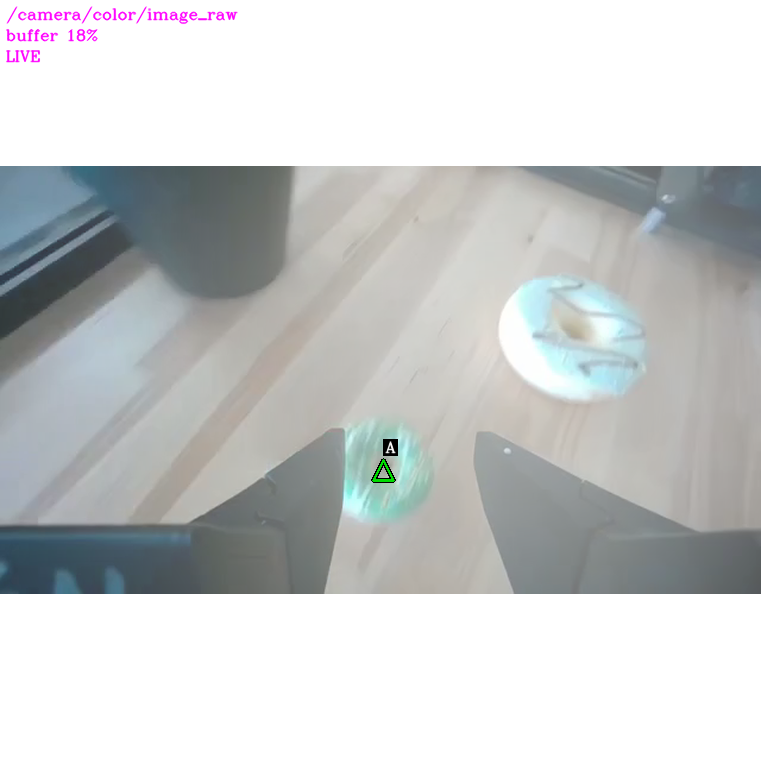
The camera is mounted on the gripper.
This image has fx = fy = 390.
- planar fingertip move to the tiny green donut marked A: Left: 1.0cm / down: 4.2cm
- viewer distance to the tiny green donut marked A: 17.7cm
